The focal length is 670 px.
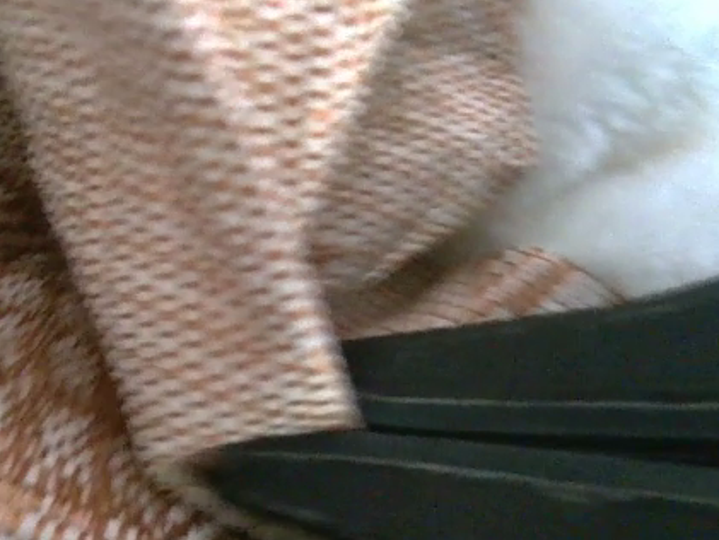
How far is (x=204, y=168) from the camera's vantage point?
0.208ft

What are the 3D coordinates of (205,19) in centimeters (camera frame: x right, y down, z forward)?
(-1.4, -2.3, 6.1)

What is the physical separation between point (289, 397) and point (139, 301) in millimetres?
17

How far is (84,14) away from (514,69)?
0.052m

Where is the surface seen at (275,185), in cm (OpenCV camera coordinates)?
(-0.8, -0.8, 6.5)

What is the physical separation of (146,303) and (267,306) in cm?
1.2

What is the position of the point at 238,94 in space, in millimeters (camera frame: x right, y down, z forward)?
(-12, -17, 63)

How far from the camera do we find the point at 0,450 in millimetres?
63

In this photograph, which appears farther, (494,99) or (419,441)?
(494,99)

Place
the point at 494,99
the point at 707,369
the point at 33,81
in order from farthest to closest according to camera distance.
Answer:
the point at 494,99 → the point at 33,81 → the point at 707,369

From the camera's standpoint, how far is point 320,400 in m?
0.061

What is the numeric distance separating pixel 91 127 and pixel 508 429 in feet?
0.158

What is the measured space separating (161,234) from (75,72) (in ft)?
0.061

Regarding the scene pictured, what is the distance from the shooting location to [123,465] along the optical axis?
0.069m

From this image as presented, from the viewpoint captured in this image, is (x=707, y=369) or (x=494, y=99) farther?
(x=494, y=99)

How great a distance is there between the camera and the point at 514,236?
0.307ft

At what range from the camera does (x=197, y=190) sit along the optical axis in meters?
0.064

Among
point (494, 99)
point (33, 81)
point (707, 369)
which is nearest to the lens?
point (707, 369)

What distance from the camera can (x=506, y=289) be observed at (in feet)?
0.293

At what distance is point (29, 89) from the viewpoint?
6.6cm

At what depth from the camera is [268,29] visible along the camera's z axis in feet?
0.210

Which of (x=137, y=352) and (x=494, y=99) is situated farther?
(x=494, y=99)
